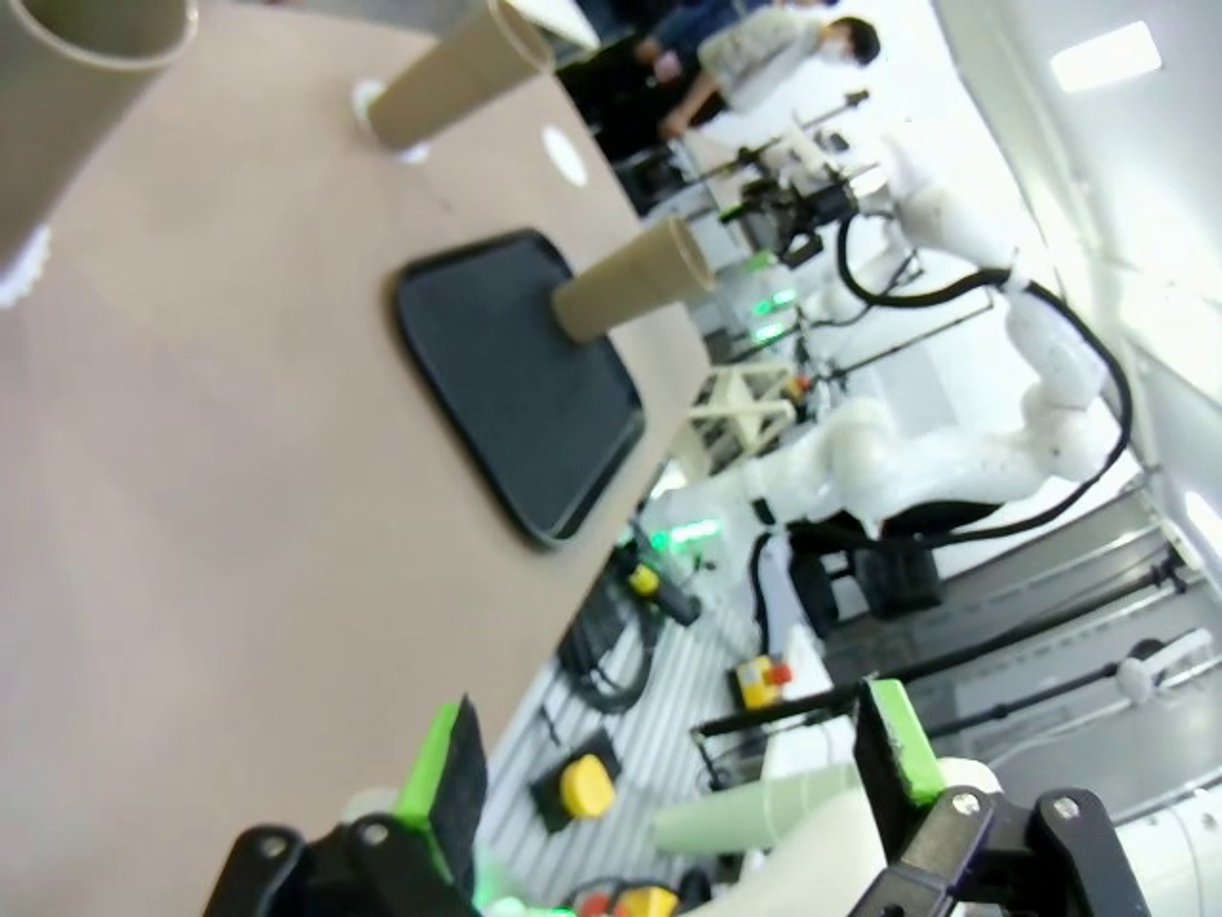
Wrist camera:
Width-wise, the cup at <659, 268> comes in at 6.9 cm.
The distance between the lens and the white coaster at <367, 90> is 57.0 cm.
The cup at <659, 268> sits 67.1 cm from the camera.
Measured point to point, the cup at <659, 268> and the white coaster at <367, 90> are 33.9 cm apart.
